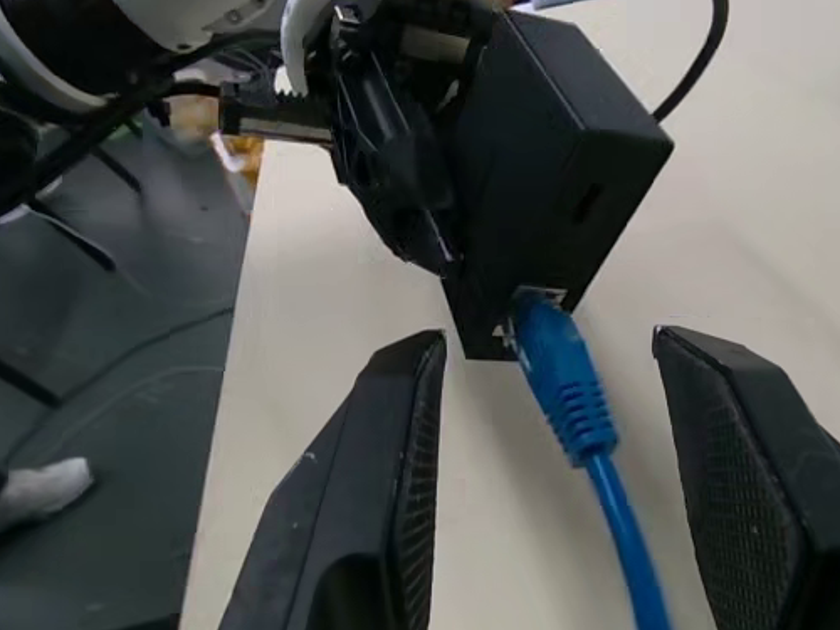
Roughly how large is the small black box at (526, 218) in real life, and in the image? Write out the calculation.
True size ≈ 6.4 cm
Edges: (467, 357), (598, 52)
Size in the image = sqrt((598 - 467)^2 + (357 - 52)^2) = 332 px
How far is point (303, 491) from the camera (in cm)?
6.5
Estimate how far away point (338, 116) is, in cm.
17.9
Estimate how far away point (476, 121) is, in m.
0.13
